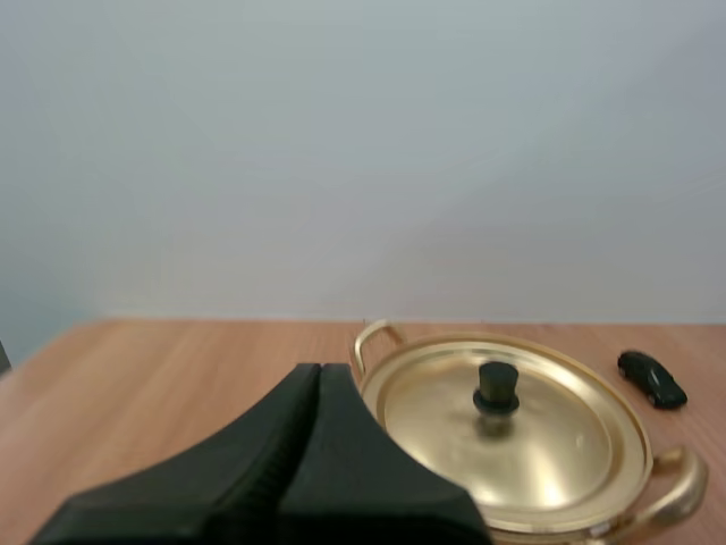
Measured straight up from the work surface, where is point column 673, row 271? 63 millimetres
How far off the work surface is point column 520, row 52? 281 millimetres
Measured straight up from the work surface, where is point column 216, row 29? 297 millimetres
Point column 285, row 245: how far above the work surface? 87 millimetres
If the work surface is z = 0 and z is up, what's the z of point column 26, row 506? 0 millimetres
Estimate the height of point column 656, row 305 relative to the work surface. 20 millimetres
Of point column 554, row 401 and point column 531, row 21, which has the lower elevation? point column 554, row 401
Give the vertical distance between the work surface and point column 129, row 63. 269 millimetres
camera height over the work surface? 252 millimetres
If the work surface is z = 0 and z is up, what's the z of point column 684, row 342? 0 millimetres
